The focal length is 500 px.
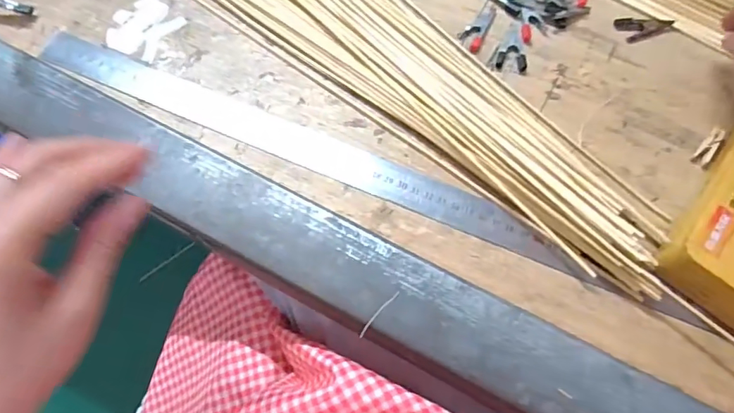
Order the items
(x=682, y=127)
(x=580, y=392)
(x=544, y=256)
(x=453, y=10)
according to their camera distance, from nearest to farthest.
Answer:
(x=580, y=392)
(x=544, y=256)
(x=682, y=127)
(x=453, y=10)

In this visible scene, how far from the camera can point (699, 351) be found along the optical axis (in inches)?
12.38

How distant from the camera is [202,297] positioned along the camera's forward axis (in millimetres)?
465

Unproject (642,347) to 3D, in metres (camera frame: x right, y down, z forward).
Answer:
(0.172, 0.088, 0.311)

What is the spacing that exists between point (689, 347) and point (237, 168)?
32.2 cm

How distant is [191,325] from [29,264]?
0.287 metres

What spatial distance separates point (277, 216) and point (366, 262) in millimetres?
69

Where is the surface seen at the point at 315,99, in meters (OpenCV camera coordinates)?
(-0.040, -0.082, 0.382)

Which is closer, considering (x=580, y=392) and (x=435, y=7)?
(x=580, y=392)

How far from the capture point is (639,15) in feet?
1.349

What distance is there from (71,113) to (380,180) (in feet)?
0.762

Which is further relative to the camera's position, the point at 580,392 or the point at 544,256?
the point at 544,256

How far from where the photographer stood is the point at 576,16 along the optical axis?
0.414 meters

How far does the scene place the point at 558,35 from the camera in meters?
0.407

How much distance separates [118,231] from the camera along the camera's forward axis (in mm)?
231

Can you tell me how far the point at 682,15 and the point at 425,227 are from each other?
0.284 m

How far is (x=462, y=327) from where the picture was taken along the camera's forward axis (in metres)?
0.314

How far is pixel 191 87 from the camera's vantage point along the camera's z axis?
0.385 m

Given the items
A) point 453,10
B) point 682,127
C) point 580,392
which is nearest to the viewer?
point 580,392

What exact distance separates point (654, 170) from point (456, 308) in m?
0.183

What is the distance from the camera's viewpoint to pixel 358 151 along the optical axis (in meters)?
0.366

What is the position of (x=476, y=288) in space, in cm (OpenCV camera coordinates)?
(7.1, 5.3, 32.5)

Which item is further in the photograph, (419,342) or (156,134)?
(156,134)
